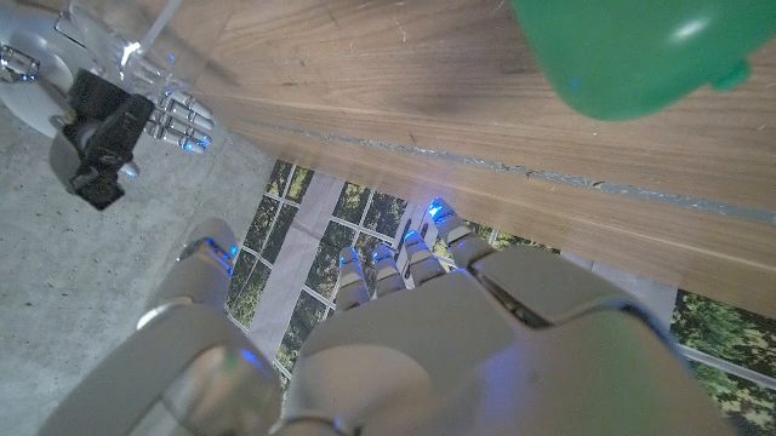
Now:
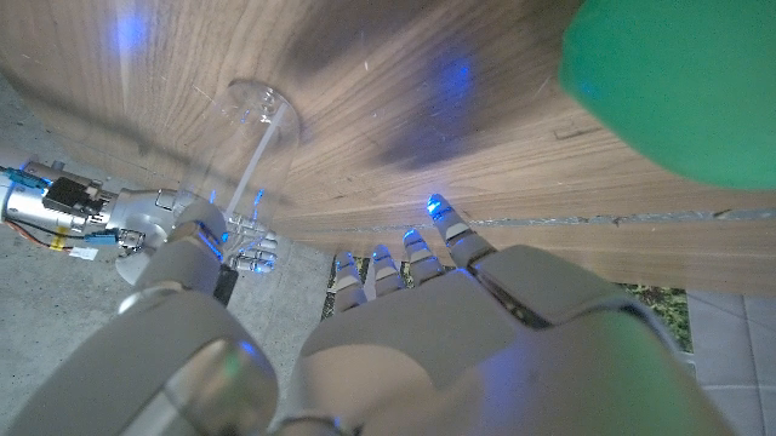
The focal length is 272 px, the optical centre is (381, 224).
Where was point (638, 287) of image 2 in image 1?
[530, 243]
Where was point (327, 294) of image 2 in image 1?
[263, 198]
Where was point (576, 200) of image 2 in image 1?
[504, 145]
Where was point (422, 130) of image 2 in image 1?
[385, 20]
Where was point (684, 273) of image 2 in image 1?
[565, 235]
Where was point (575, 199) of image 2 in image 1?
[503, 143]
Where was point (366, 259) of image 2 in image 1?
[310, 171]
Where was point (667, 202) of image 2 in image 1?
[567, 164]
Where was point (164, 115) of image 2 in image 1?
out of view
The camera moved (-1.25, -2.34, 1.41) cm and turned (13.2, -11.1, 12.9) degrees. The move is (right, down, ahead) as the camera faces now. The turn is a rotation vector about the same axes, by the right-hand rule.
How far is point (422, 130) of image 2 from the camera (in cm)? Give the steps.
Match in image 1: (385, 20)
Lens distortion: small, but non-square pixels can throw off triangulation
Depth ≈ 20.2 cm
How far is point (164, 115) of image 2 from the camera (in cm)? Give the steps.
Match in image 1: out of view, so can't triangulate
Depth ≈ 29.2 cm
